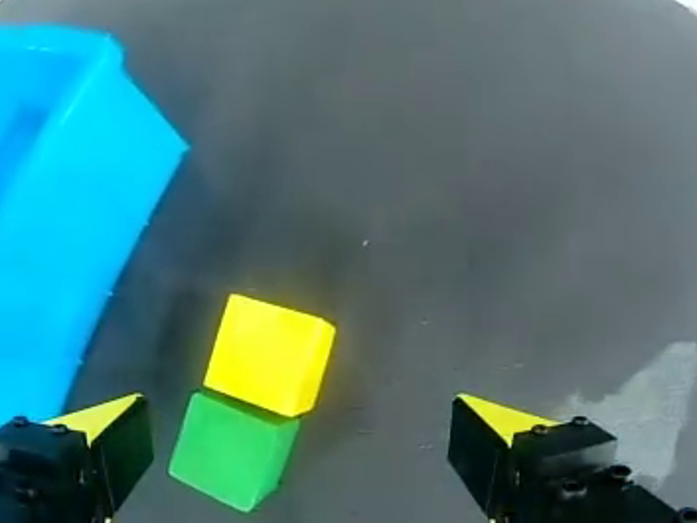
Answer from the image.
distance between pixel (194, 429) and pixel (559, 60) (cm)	20.3
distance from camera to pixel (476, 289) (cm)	13.8
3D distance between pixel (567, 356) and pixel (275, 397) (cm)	9.8
